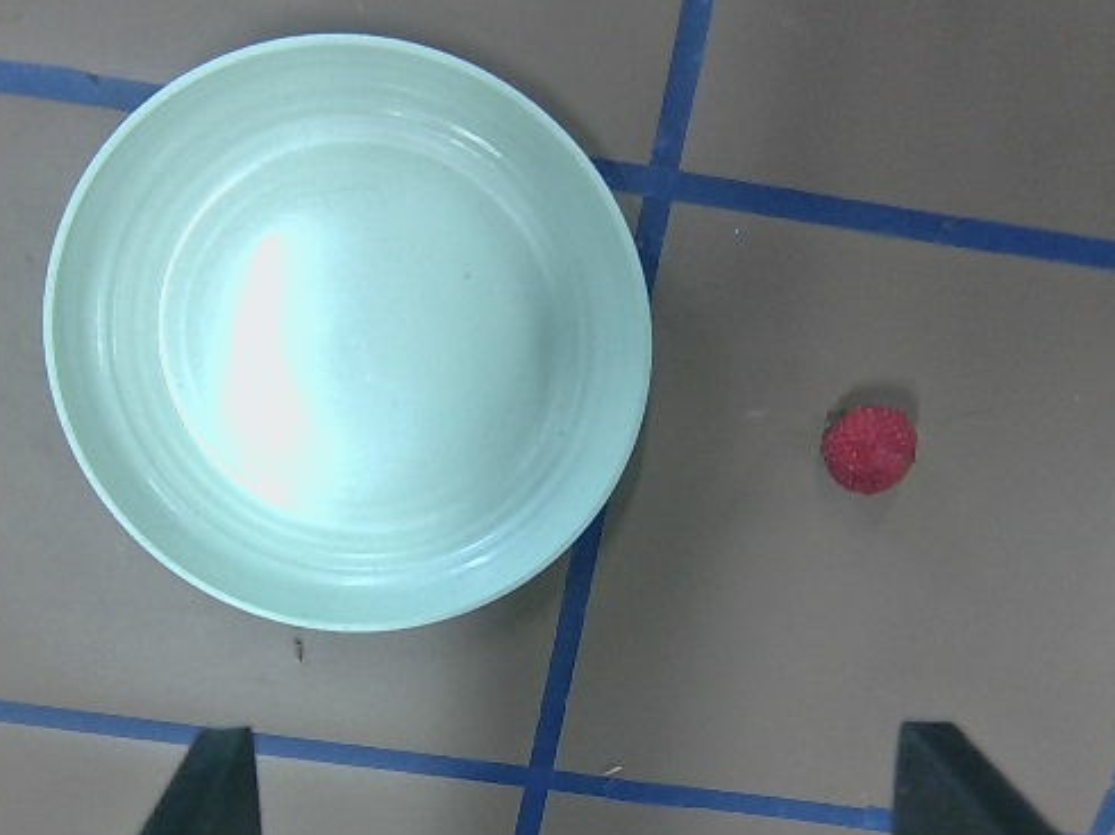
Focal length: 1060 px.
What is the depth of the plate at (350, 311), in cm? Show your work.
True size ≈ 19.7 cm
Opposite edges: (44, 332), (648, 332)
Size in pixels = 648 - 44 = 604 px
Depth = focal length * true size / size in pixels = 1060 * 19.7 / 604 = 34.6 cm
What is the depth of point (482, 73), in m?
0.323
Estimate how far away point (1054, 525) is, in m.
0.402
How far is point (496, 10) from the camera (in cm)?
34.0
